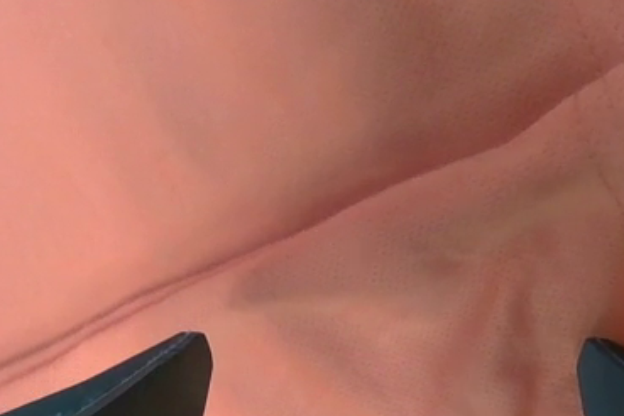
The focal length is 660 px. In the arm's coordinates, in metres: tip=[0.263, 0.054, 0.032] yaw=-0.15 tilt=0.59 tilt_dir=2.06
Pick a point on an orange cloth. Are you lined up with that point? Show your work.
Orange cloth: pixel (383, 127)
Spot straight below the gripper: (409, 327)
Offset right in the picture ≈ -0.009 m
Offset up in the picture ≈ 0.046 m
Picture right, in the arm's axes = (cos(yaw), sin(yaw)) = (cos(-0.15), sin(-0.15)) = (0.989, -0.149)
Picture up, in the arm's axes = (-sin(yaw), cos(yaw)) = (0.149, 0.989)
Move = offset right · picture right + offset up · picture up = -0.009 · (0.989, -0.149) + 0.046 · (0.149, 0.989) = (-0.002, 0.047) m
Target = tip + move = (0.263, 0.054) + (-0.002, 0.047) = (0.261, 0.101) m
Length of the move = √((-0.002)² + 0.047²) = 0.047 m
Lined up (within 0.02 m)? 0.047 ≥ 0.02, so no
